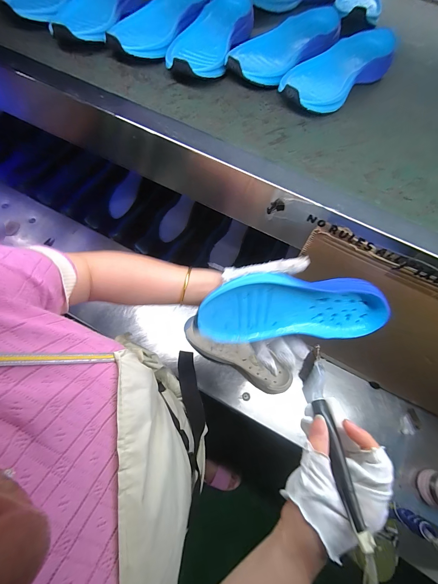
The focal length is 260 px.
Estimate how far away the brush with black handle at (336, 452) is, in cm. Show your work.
Edge pixels: (309, 352), (365, 554)
True size ≈ 20.2 cm
Apparent size = √((365 − 309)² + (554 − 352)²) = 210 px
Depth = focal length × true size ÷ apparent size = 260 × 20.2 ÷ 210 = 25.0 cm
